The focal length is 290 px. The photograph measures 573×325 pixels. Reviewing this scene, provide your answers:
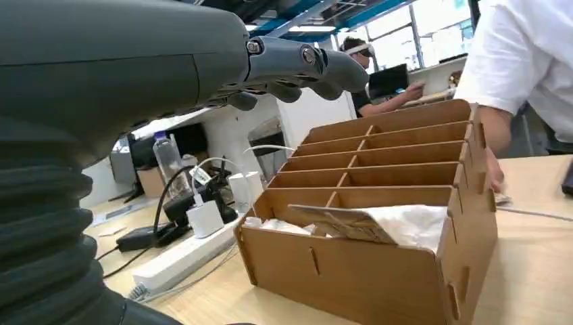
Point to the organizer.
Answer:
[365,278]

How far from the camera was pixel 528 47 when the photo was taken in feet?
1.47

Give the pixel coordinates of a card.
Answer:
[342,218]
